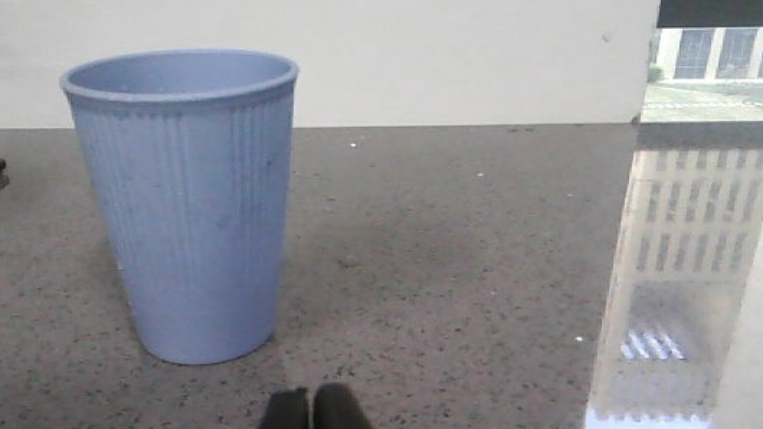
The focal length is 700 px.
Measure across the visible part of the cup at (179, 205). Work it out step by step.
Physical span ≈ 12.5 cm
Edges: (179, 51), (179, 363)
Span in the image = 363 - 51 = 312 px
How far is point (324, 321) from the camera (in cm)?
30.0
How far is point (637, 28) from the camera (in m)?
0.538
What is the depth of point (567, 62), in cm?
55.0
